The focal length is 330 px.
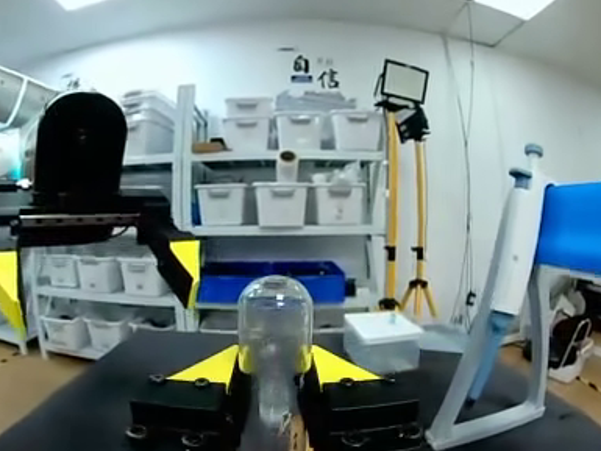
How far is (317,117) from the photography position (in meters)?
1.828

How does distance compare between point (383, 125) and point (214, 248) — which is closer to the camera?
point (383, 125)

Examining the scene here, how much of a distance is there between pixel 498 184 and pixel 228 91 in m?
2.319

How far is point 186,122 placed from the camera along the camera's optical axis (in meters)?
1.747

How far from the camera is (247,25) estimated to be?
229.5 cm

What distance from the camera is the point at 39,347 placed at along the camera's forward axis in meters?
1.854

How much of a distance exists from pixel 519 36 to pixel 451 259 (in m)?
2.158

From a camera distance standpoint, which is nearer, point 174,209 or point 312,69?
point 174,209

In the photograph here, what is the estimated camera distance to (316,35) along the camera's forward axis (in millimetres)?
2324

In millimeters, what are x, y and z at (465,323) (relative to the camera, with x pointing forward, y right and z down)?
(2366, 1363, 790)

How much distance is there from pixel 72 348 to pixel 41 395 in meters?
0.479

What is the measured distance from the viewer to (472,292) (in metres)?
2.274

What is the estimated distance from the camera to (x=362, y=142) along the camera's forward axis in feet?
5.980

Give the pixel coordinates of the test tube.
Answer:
(273,319)

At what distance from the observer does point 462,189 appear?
2397 mm

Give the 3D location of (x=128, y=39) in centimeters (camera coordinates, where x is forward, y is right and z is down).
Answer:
(224.7, -145.8, -163.3)

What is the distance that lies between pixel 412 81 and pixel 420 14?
1133 millimetres
